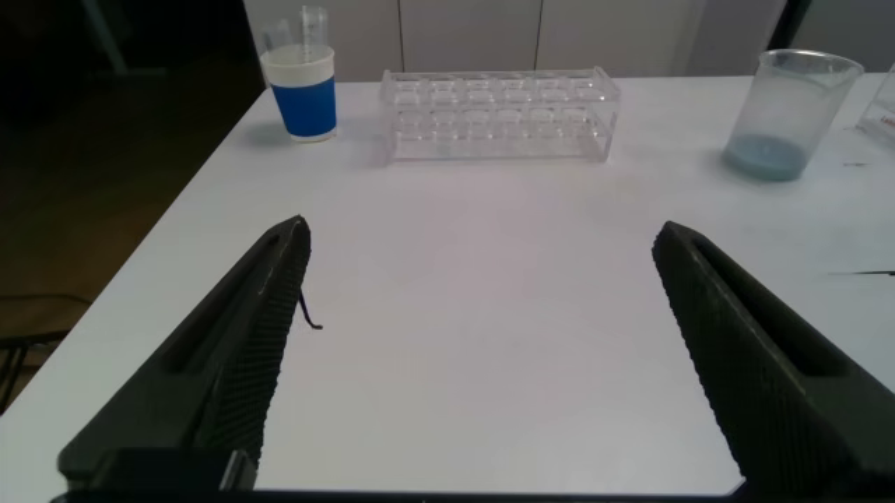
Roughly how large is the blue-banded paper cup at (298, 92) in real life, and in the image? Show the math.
Physical span ≈ 10.3 cm
Edges: (297, 45), (301, 141)
Span in pixels = √((301 - 297)² + (141 - 45)²) = 96 px
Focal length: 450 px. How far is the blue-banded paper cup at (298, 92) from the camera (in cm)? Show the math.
Distance = focal length × physical span / span in pixels = 450 × 10.3 / 96 = 48.3 cm
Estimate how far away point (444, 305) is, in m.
0.331
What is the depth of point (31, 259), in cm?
153.8
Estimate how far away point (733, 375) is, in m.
0.086
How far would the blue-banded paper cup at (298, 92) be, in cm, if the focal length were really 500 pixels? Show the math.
Distance = focal length × physical span / span in pixels = 500 × 10.3 / 96 = 53.6 cm
